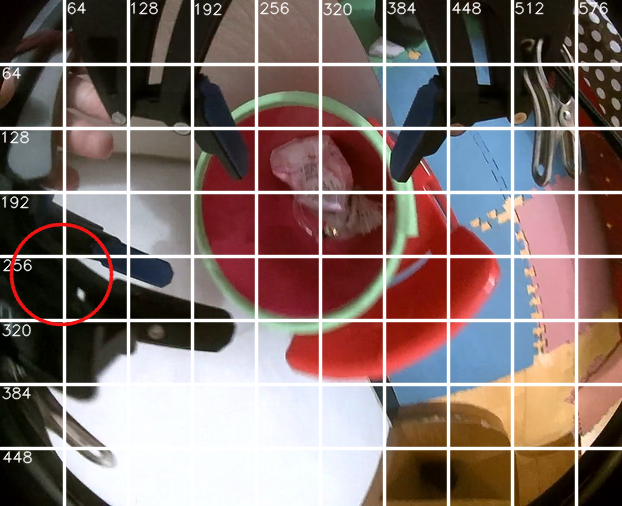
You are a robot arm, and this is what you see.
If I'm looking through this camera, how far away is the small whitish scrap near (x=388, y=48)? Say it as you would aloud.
Twenty-three inches
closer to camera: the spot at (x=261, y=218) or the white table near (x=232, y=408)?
The white table near (x=232, y=408)
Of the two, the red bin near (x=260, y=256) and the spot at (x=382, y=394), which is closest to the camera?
The red bin near (x=260, y=256)
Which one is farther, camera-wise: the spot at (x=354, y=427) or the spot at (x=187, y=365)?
The spot at (x=354, y=427)
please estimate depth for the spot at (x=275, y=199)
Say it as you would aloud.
Sixteen inches
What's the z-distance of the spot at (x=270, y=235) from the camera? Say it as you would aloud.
Fifteen inches
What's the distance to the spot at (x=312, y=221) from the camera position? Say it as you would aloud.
Eighteen inches
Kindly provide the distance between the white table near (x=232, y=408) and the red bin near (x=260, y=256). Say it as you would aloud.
Nine inches
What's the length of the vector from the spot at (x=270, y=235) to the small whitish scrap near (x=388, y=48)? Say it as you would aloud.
Thirty inches
